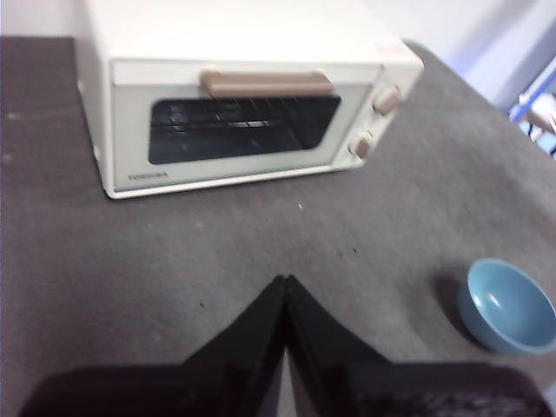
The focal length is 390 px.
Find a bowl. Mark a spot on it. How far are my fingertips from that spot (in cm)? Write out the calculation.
Where the fingertips would meet: pixel (287, 303), depth ≈ 12.3 cm
Bowl: pixel (506, 306), depth ≈ 50.9 cm
Ahead = object depth − fingertip depth = 50.9 − 12.3 = 38.6 cm
Right of the fingertips ≈ 28.3 cm
Down from the fingertips ≈ 9.5 cm
Total distance = √(ahead² + right² + down²) = √(38.6² + 28.3² + 9.5²) = 48.8 cm
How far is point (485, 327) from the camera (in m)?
0.444
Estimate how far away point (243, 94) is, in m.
0.360
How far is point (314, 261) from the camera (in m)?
0.492
